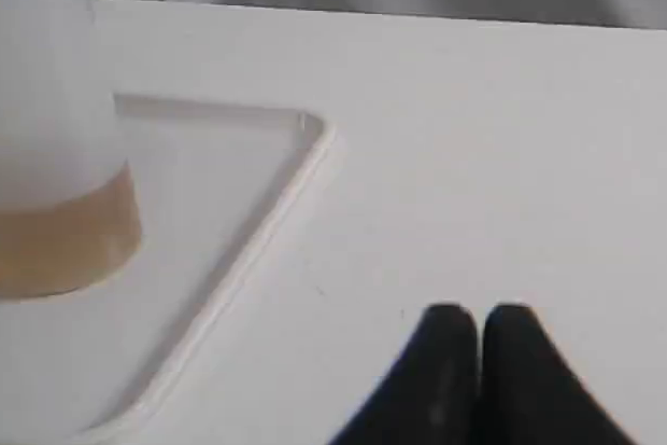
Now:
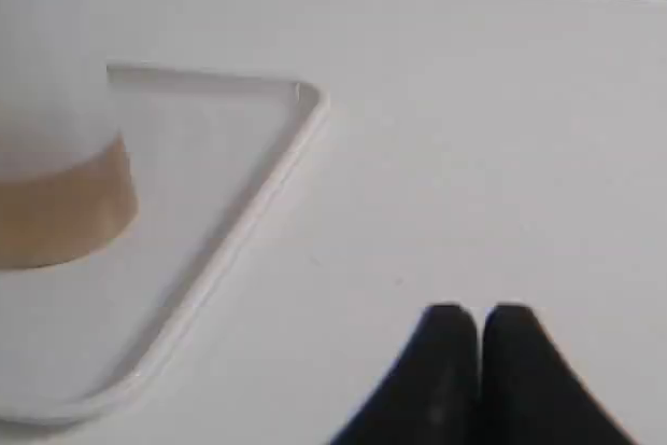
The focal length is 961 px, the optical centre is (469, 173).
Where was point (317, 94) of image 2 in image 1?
[322, 123]
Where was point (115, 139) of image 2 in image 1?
[123, 168]
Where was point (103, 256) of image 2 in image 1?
[109, 286]
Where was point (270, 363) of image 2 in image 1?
[274, 394]
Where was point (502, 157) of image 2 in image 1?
[506, 187]
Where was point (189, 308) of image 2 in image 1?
[194, 338]
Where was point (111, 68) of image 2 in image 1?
[118, 98]
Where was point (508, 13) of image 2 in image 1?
[511, 43]
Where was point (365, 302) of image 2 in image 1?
[369, 332]
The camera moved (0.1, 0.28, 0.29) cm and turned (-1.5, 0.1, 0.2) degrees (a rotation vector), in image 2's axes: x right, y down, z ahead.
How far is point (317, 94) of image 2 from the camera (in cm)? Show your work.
In image 1: (322, 123)
Lens distortion: small
Without the rotation = (322, 123) rotated by (1.5, -0.1, -0.2) degrees = (320, 98)
Parallax in y = 98 − 94 = 4 px, too small to triangulate
Depth ≈ 57.7 cm
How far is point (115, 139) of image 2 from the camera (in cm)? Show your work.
In image 1: (123, 168)
Lens distortion: small
Without the rotation = (123, 168) rotated by (1.5, -0.1, -0.2) degrees = (121, 144)
Parallax in x = 121 − 115 = 6 px, too small to triangulate
Depth ≈ 44.6 cm
